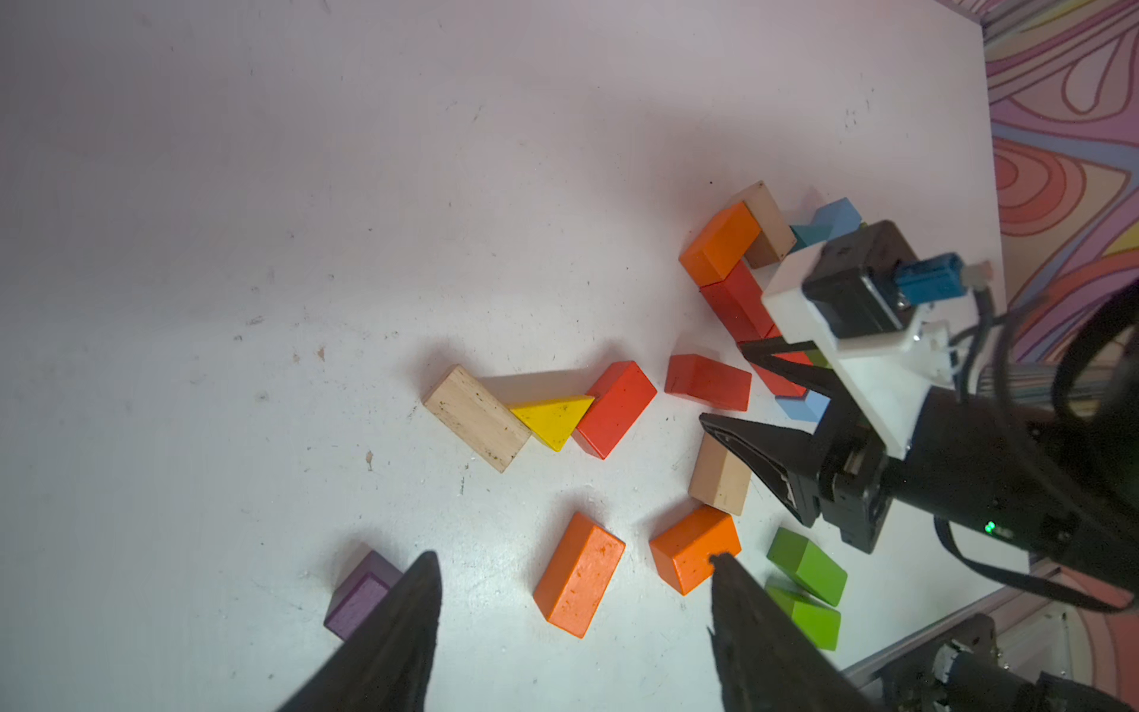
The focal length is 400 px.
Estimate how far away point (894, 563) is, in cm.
41.4
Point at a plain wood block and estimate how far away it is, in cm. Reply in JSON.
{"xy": [721, 476], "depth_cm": 29.7}
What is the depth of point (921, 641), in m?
0.42
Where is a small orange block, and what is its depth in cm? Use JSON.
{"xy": [702, 537], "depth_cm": 28.7}
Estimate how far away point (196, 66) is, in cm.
21.0
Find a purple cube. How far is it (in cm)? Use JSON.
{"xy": [374, 577], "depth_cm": 20.7}
